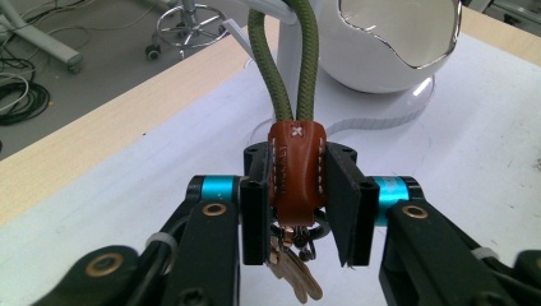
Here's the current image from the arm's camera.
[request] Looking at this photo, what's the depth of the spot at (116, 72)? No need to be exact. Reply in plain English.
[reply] The depth is 1203 mm.
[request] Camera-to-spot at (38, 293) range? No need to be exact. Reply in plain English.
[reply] Its depth is about 181 mm.
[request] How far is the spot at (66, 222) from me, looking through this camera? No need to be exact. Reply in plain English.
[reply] Close to 207 mm.
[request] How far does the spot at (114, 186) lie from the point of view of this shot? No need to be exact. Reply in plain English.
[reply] Close to 225 mm.
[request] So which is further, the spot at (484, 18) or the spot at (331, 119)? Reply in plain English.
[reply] My answer is the spot at (484, 18).
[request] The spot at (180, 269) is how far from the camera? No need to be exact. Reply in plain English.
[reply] That's 50 mm.
